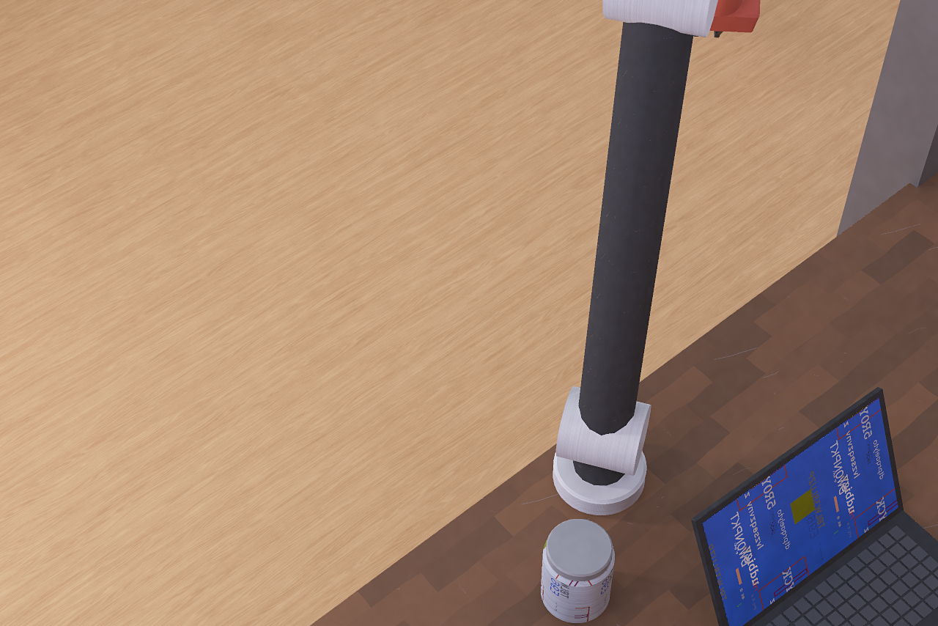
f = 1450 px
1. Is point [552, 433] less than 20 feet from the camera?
yes
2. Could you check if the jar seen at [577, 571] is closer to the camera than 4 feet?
no
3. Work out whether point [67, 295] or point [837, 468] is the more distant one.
point [67, 295]
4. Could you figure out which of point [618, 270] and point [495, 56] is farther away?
point [495, 56]
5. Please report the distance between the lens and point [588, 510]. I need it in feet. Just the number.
6.2
